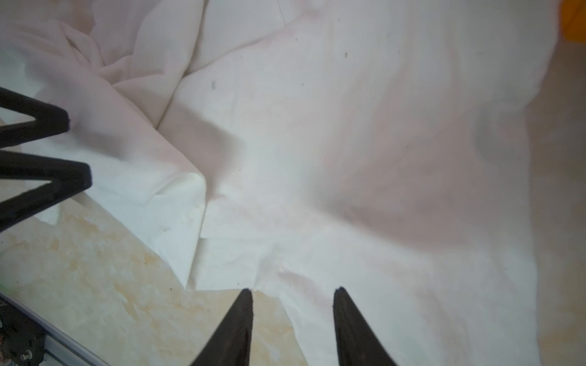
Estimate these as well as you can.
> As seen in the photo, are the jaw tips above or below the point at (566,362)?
above
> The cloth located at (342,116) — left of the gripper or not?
nope
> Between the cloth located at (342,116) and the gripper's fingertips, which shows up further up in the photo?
the cloth located at (342,116)
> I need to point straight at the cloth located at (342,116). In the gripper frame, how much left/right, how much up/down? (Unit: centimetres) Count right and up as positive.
4.1, 6.0
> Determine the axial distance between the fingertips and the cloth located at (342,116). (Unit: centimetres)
9.5
